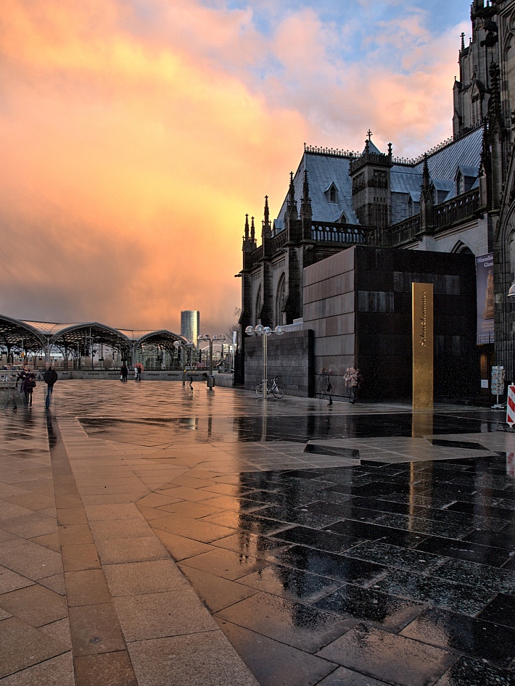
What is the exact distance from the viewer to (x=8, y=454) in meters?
9.36

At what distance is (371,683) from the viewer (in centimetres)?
269

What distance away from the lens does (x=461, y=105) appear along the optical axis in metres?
51.6

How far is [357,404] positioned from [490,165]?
14.4 metres

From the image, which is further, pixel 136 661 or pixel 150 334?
pixel 150 334

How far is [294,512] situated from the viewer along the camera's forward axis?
5.96 m

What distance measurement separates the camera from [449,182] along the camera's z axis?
39.4 metres

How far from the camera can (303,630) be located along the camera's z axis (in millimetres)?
3239

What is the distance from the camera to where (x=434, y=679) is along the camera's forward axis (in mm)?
2742

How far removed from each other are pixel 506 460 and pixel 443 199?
32175mm

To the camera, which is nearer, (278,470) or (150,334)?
(278,470)

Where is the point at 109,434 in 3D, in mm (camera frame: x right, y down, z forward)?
(-3399, 2103, 12465)

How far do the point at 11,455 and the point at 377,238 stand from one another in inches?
1450

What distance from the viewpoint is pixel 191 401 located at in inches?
998

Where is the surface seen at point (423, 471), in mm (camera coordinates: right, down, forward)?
(2584, 2007, 8489)

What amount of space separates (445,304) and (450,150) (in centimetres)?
2371

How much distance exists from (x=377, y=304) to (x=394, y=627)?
21.5 metres

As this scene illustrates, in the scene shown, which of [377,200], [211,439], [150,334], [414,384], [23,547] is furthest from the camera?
[150,334]

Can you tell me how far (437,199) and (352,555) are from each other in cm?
3759

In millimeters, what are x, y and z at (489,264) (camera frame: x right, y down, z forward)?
(10950, -3719, 25753)

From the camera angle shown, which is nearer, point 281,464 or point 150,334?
point 281,464

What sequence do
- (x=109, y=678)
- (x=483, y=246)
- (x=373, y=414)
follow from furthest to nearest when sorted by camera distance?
1. (x=483, y=246)
2. (x=373, y=414)
3. (x=109, y=678)

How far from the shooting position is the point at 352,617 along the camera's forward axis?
3.43 m
